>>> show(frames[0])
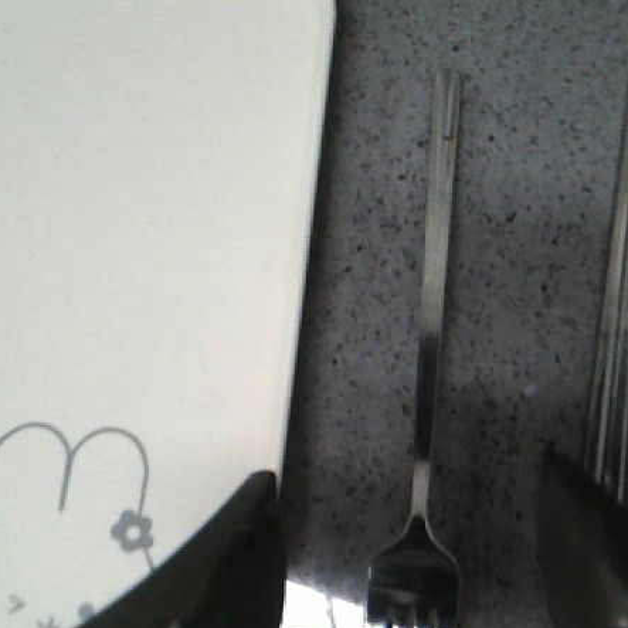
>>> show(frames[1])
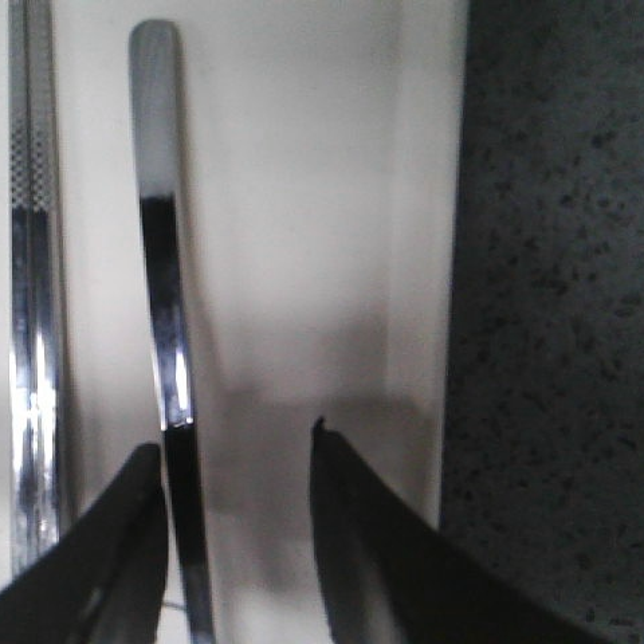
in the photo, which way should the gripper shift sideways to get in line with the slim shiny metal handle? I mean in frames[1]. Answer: Left
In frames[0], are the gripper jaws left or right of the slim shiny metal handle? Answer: Left
